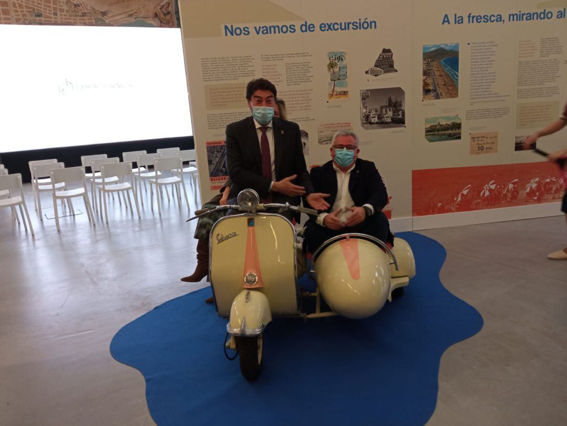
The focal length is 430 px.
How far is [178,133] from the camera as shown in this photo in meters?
11.9

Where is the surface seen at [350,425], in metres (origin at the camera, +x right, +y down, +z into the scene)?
(0.30, 0.96, 1.93)

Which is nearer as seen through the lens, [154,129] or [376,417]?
[376,417]

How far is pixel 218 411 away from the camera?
2.08 m

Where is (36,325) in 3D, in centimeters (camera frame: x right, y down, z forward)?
(-184, 84, 319)

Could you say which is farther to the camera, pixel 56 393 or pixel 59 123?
pixel 59 123

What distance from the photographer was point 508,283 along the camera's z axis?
335cm

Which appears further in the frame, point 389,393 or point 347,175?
point 347,175

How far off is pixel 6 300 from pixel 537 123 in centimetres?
578

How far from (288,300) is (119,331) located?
1.33m

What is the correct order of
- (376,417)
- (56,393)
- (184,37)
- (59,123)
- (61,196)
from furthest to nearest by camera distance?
(59,123)
(61,196)
(184,37)
(56,393)
(376,417)

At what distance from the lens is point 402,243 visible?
3158mm

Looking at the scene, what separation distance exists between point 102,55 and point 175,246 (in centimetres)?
801

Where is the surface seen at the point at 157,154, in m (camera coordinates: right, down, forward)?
(-2.31, -1.07, 7.88)

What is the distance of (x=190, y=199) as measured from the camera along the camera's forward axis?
778 cm

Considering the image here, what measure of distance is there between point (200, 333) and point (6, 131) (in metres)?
10.2

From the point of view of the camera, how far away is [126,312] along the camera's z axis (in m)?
3.30

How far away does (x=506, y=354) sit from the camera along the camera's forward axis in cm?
242

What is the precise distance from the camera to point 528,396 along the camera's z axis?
6.79 feet

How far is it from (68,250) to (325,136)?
3.27 m

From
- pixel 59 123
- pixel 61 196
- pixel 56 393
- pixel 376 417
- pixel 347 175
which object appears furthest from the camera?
pixel 59 123

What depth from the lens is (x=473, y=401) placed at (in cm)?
206

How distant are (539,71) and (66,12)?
10349mm
